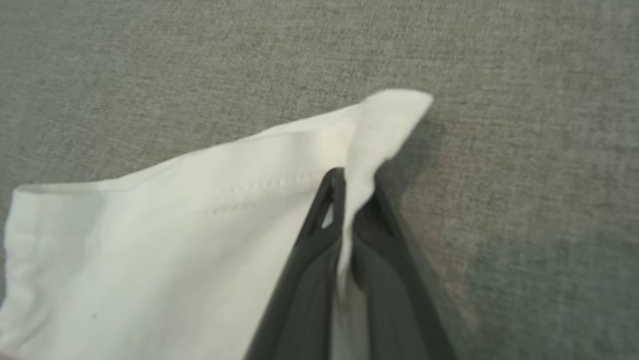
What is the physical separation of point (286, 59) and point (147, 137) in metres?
0.054

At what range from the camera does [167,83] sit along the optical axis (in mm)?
135

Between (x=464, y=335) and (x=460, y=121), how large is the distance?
0.162 ft

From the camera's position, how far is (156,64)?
0.463ft

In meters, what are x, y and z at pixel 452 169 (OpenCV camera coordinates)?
(0.033, -0.003, 0.092)

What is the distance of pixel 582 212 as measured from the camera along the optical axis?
0.262ft

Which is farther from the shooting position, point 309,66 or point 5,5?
point 5,5

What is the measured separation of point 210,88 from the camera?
0.127m

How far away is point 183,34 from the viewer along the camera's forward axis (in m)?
0.142

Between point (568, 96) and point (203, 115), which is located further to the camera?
point (203, 115)

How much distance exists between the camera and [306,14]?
4.92 inches

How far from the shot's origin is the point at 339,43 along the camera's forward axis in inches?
4.57

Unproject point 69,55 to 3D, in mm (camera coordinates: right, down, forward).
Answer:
(-108, -54, 164)

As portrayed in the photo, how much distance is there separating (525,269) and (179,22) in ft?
0.466

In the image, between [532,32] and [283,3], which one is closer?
[532,32]

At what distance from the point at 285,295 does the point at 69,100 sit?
0.136m

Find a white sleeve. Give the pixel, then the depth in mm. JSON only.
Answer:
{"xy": [190, 256], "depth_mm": 107}

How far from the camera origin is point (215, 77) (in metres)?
0.128
